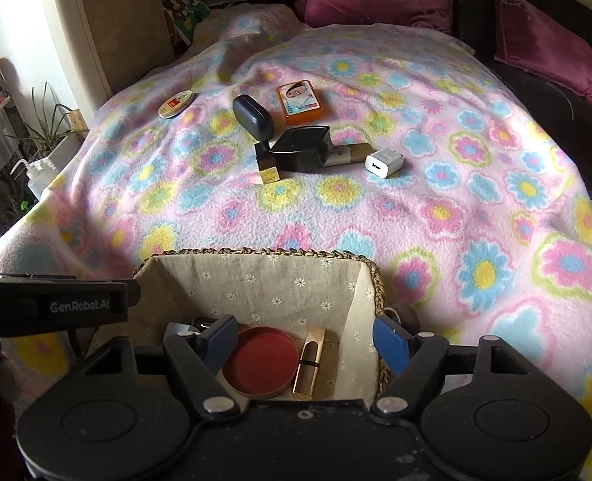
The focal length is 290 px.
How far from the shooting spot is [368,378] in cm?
17.1

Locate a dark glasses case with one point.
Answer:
(253,117)

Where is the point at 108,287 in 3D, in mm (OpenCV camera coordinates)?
(-79, 19, 106)

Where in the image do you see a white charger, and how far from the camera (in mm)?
(384, 162), 338 mm

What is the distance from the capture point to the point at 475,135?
0.371 meters

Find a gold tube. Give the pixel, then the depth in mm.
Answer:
(347, 154), 359 mm

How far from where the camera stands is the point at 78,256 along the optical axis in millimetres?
318

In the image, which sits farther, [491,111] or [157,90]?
[157,90]

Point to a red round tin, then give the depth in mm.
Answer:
(265, 360), 268 mm

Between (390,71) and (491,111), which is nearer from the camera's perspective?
(491,111)

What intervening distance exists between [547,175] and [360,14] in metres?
0.965

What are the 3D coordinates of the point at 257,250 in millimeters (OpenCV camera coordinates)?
(-35, 9, 266)

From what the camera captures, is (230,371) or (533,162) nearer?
(230,371)

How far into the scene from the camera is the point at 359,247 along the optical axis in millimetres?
274

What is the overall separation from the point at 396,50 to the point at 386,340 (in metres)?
0.751

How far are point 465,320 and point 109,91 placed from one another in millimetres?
806

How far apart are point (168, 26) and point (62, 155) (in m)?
0.516

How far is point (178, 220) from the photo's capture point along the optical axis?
0.311 m

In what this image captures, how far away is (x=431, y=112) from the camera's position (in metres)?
0.410

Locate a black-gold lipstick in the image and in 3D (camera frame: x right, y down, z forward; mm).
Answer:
(267, 164), at (-34, -88, 336)

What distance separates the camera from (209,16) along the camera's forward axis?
75.1cm

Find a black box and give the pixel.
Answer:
(302,148)

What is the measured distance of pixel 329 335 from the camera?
0.909ft
